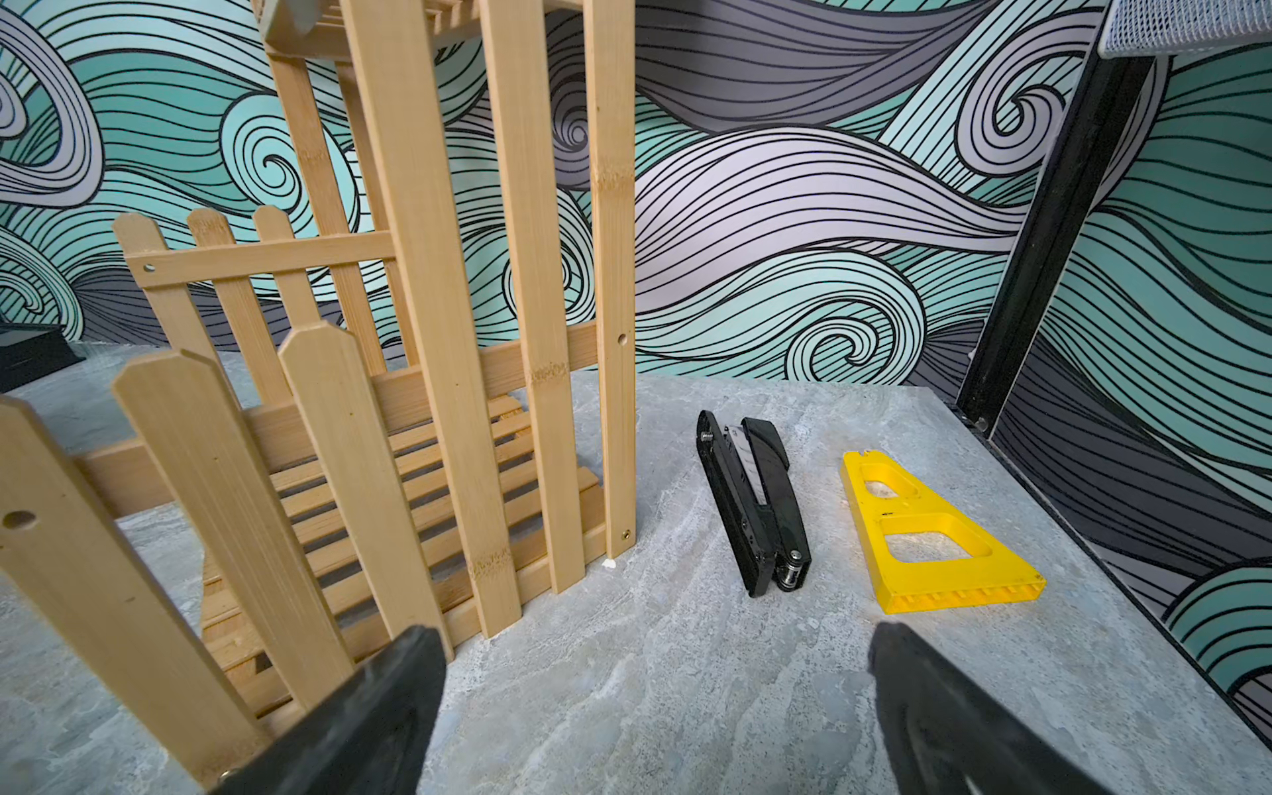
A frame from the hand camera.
Prompt: An instruction says 'move ___ from the black stapler to reach the yellow plastic block located at [991, 578]' in the camera's view. Which word would make it wrong, right or left?
Response: Left.

Prompt: Is the yellow plastic block located at [991, 578] farther from the left or right edge of the photo?
Response: Left.

